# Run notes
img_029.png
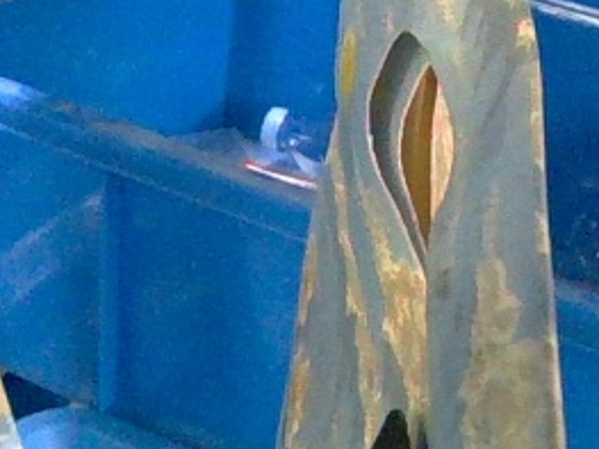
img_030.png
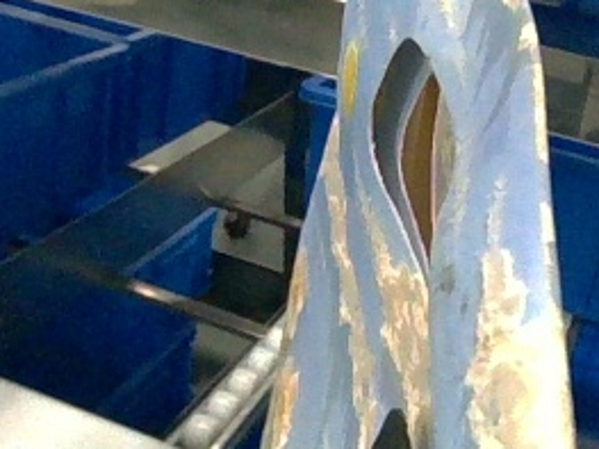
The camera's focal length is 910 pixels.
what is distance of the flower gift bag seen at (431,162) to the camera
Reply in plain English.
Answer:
Approximately 116 millimeters.
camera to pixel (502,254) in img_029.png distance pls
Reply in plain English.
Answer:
Roughly 73 millimeters from the viewpoint.
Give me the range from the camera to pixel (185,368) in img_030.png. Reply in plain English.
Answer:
Estimated at 1254 millimeters.
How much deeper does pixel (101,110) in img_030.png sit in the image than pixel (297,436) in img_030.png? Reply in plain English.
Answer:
Around 869 millimeters, I think.
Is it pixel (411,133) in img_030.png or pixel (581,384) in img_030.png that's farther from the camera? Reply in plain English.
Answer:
My answer is pixel (581,384) in img_030.png.
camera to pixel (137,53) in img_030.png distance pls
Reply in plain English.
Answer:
It's roughly 1057 millimeters from the lens.
